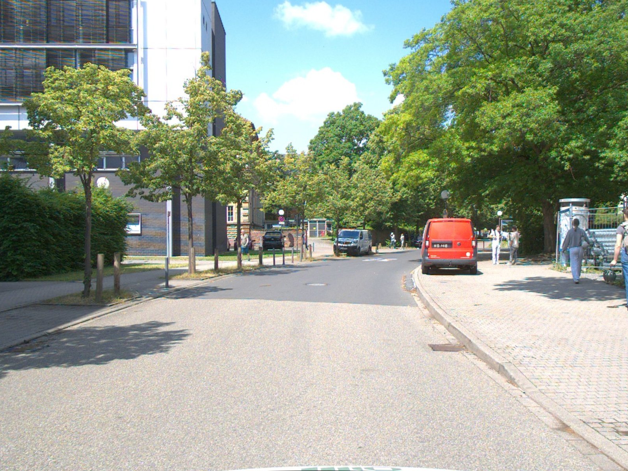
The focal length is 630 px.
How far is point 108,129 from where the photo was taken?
46.8 feet

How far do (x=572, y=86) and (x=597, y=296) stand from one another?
23.1m

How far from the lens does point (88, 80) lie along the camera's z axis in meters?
14.3

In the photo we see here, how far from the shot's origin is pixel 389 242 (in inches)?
2748

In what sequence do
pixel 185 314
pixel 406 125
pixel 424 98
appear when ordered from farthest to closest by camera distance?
1. pixel 406 125
2. pixel 424 98
3. pixel 185 314

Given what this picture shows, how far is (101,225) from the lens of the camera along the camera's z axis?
27.2 meters

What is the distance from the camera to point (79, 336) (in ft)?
32.4

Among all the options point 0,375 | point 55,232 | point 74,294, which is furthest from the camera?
point 55,232

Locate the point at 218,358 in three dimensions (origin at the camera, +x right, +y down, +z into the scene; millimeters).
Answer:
(-1176, 1448, 7841)

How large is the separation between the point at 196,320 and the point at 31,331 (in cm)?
270

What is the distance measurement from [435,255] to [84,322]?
12192 millimetres

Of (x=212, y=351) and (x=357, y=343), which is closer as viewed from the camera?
(x=212, y=351)

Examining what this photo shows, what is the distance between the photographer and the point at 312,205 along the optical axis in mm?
43788

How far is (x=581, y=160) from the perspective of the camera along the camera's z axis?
33189mm

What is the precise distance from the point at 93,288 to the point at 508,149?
76.6ft

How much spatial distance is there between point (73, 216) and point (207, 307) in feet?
40.7

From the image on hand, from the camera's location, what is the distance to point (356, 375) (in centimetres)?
681

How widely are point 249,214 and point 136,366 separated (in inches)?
2405

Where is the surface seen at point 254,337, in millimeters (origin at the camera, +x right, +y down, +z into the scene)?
(-863, 1428, 9286)

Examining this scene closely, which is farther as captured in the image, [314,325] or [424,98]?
[424,98]

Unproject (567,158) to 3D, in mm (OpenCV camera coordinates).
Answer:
(13317, -3847, 33131)

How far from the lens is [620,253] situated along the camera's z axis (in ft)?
36.2
